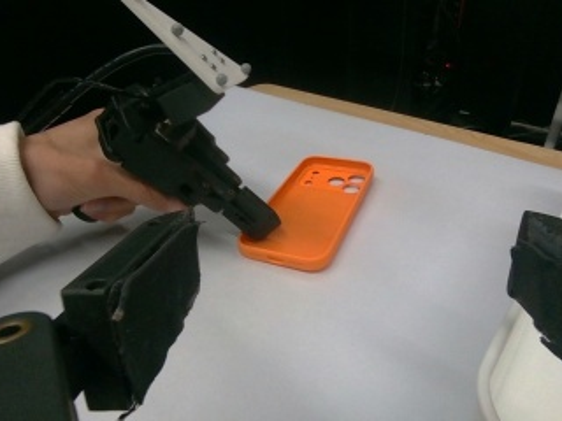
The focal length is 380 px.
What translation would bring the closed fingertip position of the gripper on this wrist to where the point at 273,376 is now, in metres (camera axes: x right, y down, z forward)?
(-0.023, 0.083, 0.096)

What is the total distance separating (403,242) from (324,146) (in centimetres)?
19.3

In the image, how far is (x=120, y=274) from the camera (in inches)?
2.70

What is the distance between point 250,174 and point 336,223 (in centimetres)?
12.7

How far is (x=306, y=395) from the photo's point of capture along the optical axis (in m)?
0.196

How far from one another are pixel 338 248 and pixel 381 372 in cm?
10.8

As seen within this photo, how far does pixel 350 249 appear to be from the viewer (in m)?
0.289

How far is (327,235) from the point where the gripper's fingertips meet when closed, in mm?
192

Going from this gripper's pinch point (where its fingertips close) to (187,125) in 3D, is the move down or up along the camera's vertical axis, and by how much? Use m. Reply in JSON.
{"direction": "up", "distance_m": 0.063}

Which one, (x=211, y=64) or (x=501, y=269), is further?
(x=501, y=269)

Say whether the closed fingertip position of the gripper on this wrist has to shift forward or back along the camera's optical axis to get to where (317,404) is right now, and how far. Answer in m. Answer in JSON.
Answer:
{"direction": "forward", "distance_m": 0.080}

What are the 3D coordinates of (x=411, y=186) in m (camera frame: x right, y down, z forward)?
(0.127, -0.023, 0.359)

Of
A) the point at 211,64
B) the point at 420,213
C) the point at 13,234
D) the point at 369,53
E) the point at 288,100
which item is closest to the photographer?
the point at 211,64

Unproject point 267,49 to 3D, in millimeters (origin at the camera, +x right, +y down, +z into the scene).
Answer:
(-48, -633, 1510)

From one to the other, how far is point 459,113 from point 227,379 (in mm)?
2190

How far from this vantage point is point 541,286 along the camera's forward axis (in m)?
0.077

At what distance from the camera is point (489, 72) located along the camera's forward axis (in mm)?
1698

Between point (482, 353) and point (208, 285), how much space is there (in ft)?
0.585

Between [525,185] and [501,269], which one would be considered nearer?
[501,269]

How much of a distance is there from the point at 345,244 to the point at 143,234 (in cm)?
22.6

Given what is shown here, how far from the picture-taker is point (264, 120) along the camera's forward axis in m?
0.536

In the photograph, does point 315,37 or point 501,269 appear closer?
point 501,269

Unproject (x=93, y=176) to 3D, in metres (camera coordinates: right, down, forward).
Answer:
(-0.121, -0.022, 0.259)

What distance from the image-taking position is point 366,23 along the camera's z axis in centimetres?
150.9

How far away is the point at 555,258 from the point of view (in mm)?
72

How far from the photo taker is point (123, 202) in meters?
0.293

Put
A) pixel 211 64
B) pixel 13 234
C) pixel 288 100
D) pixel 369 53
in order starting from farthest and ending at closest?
pixel 369 53, pixel 288 100, pixel 13 234, pixel 211 64
